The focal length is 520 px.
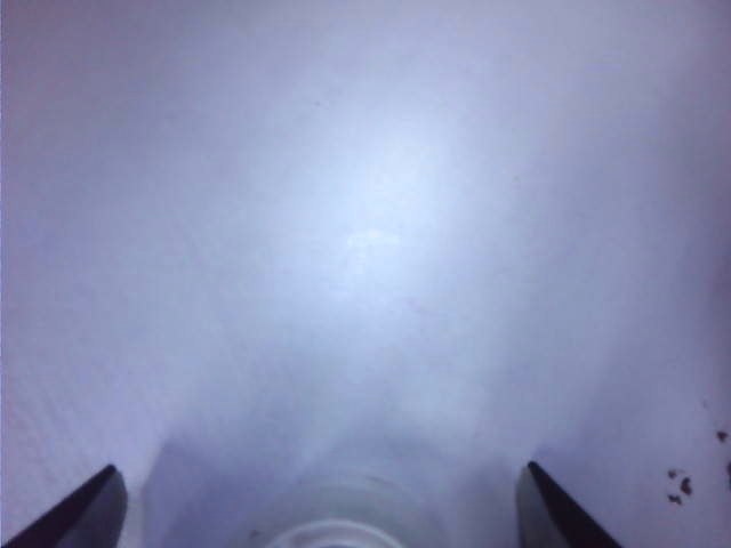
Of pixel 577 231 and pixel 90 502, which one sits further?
pixel 577 231

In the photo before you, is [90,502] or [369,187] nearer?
[90,502]

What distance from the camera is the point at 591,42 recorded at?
0.420 ft

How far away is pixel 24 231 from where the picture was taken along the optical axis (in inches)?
4.86

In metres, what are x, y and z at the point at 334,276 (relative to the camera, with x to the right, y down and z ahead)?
(-0.009, 0.001, 0.117)

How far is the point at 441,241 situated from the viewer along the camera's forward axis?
4.65 inches

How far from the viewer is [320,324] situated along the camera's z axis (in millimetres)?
115

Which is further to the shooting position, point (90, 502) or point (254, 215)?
point (254, 215)

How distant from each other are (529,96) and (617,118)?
0.021m

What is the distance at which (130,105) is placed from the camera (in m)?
0.130

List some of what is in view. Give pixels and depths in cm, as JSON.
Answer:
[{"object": "tape", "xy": [332, 529], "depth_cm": 10.5}]

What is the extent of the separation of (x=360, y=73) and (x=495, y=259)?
0.187 feet

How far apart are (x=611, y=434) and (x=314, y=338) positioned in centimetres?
6.5

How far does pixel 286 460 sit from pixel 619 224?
8.9cm

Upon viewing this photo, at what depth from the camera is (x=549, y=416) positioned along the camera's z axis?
0.108 meters

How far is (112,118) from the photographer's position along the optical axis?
0.129 meters

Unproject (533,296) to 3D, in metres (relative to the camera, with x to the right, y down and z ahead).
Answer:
(0.036, 0.005, 0.114)

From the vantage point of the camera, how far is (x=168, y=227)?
4.80 inches
